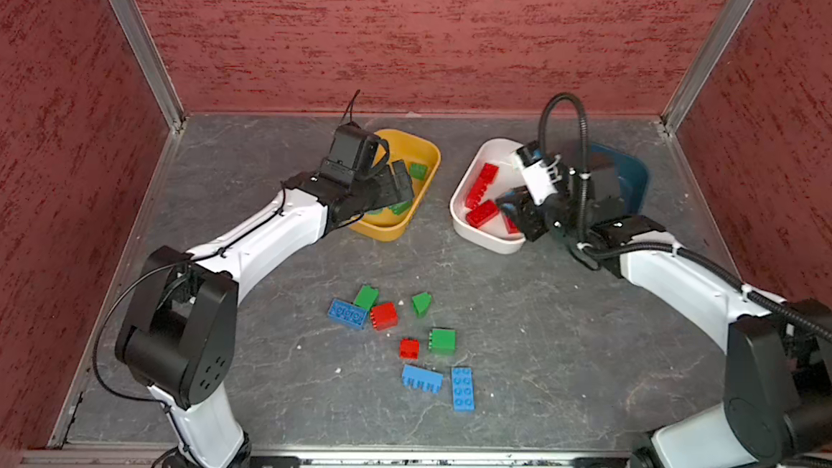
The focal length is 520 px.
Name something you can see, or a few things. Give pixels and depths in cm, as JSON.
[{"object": "red lego pile bottom", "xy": [385, 316], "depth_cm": 91.8}, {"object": "blue lego under pile", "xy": [352, 317], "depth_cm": 91.0}, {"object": "green lego square", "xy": [441, 341], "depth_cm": 87.7}, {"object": "green lego small", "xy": [421, 303], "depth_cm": 91.6}, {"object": "green lego pile", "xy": [365, 296], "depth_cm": 92.2}]
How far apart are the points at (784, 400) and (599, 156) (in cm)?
35.1
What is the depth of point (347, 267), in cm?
98.8
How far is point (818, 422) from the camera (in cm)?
44.2
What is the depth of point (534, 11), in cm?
104.5
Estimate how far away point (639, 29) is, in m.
1.083
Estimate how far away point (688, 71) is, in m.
1.157
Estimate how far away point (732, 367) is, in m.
0.478
